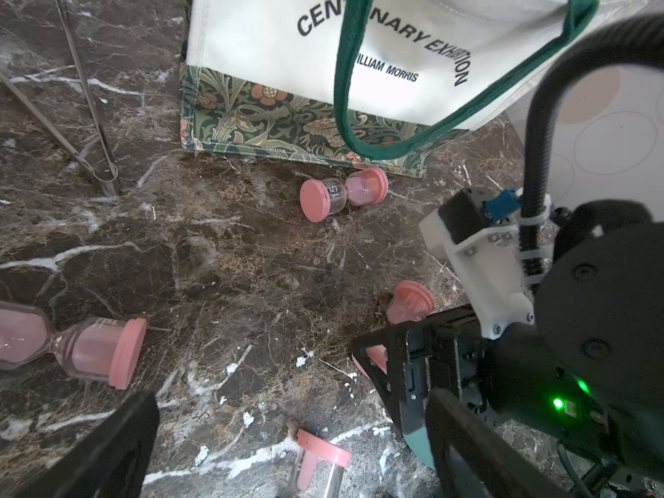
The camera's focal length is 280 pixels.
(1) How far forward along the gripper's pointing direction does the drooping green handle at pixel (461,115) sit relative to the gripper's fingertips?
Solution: Measured along the approach axis, the fingertips are short of the drooping green handle at pixel (461,115) by 21.4 cm.
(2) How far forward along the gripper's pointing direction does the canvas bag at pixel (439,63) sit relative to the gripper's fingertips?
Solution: Measured along the approach axis, the fingertips are short of the canvas bag at pixel (439,63) by 23.0 cm.
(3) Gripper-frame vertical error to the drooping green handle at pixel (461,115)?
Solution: To line the gripper up with the drooping green handle at pixel (461,115) in its own frame, it must move 7.4 cm up.
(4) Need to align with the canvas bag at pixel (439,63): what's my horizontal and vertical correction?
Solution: In the wrist camera view, aligning the jaws with the canvas bag at pixel (439,63) takes a move of 13.3 cm right and 11.3 cm up.
